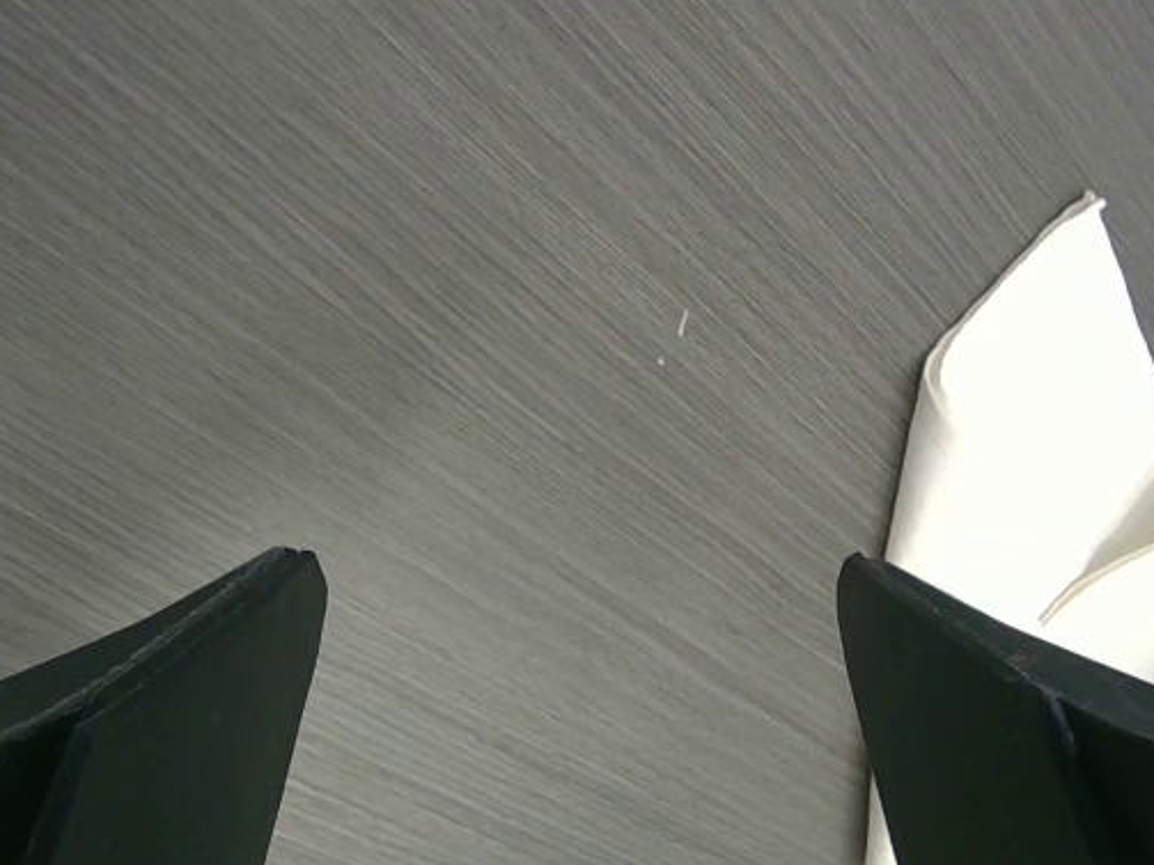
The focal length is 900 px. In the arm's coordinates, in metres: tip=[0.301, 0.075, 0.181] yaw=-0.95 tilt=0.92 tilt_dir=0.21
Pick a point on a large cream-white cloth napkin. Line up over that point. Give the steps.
Large cream-white cloth napkin: pixel (1058, 492)
Where the gripper would land: (343, 483)
Error right in the picture: about 0.369 m
Error up in the picture: about -0.019 m
Picture right, in the arm's axes = (cos(yaw), sin(yaw)) = (cos(-0.95), sin(-0.95)) = (0.582, -0.813)
Picture up, in the arm's axes = (-sin(yaw), cos(yaw)) = (0.813, 0.582)
Move = error right * picture right + error up * picture up = 0.369 * (0.582, -0.813) + (-0.019) * (0.813, 0.582) = (0.199, -0.311) m
Target = tip + move = (0.301, 0.075) + (0.199, -0.311) = (0.500, -0.236) m
Distance to move = sqrt(0.199^2 + (-0.311)^2) = 0.369 m
Lined up to begin with (within 0.02 m)? 0.369 >= 0.02, so no
